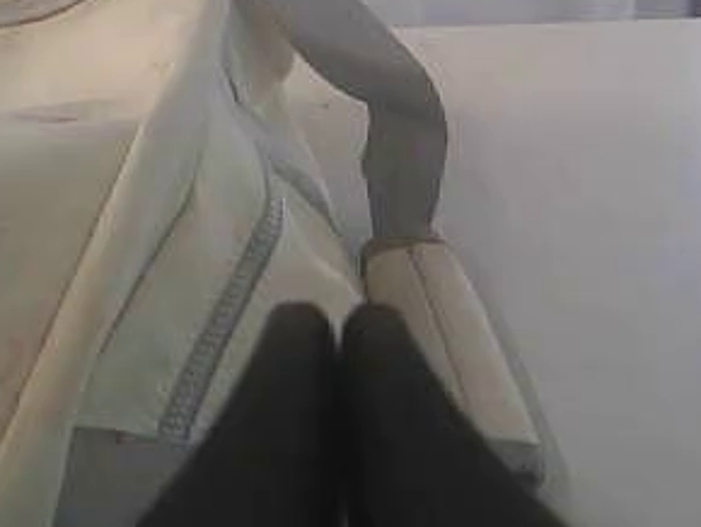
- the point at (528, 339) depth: 45.3 centimetres.
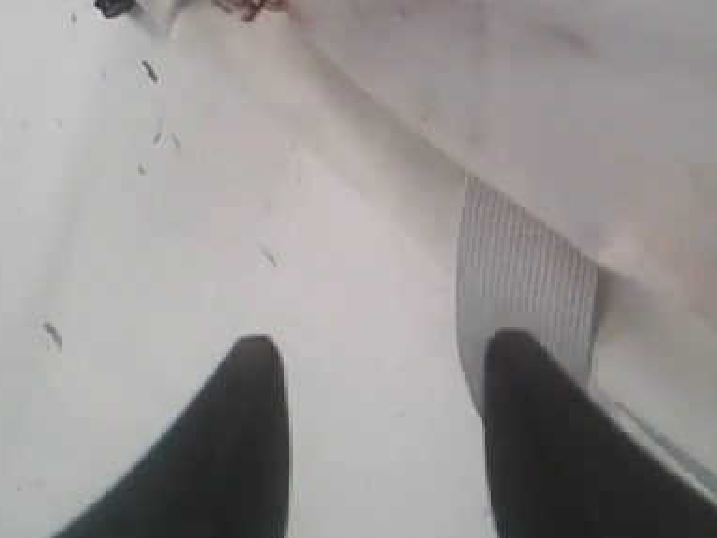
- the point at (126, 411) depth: 36.3 centimetres.
